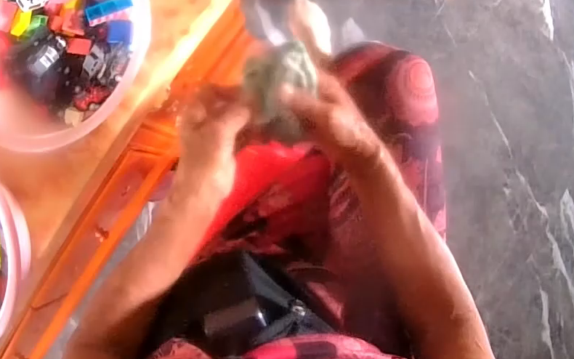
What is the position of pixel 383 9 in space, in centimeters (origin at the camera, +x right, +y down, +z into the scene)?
(27.2, -45.7, 114.0)

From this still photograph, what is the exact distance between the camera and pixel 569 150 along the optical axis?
1.158 metres

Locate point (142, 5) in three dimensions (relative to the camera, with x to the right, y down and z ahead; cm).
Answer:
(-16.4, -20.2, 47.0)

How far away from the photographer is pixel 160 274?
39.0cm

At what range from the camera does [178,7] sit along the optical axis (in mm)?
558

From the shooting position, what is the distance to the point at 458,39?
3.768 ft

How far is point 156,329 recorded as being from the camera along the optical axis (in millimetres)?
405

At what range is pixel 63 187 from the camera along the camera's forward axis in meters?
0.558

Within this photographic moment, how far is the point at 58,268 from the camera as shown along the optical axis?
806 mm

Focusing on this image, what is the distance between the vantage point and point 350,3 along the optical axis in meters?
1.150

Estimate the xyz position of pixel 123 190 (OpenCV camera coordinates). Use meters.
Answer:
(-0.322, 0.023, 0.844)

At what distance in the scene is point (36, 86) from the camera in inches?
19.94
